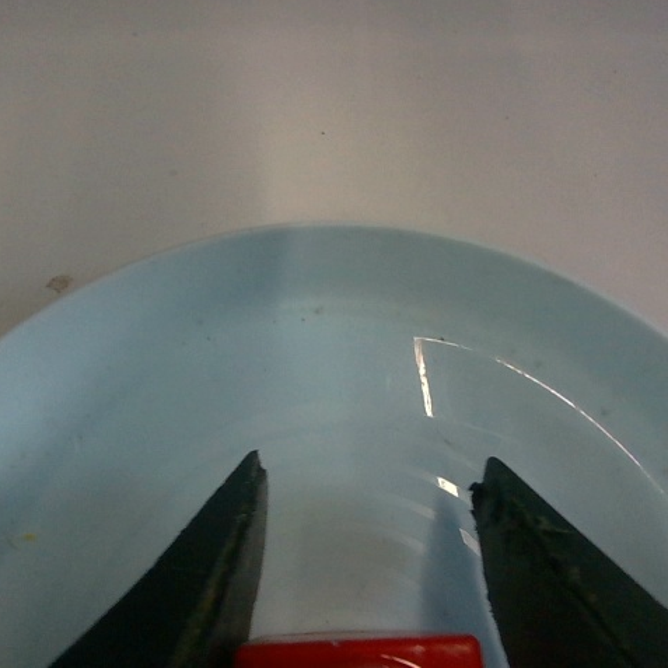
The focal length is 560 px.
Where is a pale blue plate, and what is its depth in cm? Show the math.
Pixel: (383, 359)
Opposite edges: (309, 228), (309, 629)
Span in pixels = 629 - 228 = 401 px
Physical span: about 8.6 cm
Depth = focal length * physical span / span in pixels = 560 * 8.6 / 401 = 12.0 cm
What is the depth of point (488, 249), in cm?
13.1
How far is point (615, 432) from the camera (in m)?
0.124
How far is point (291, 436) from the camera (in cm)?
12.2
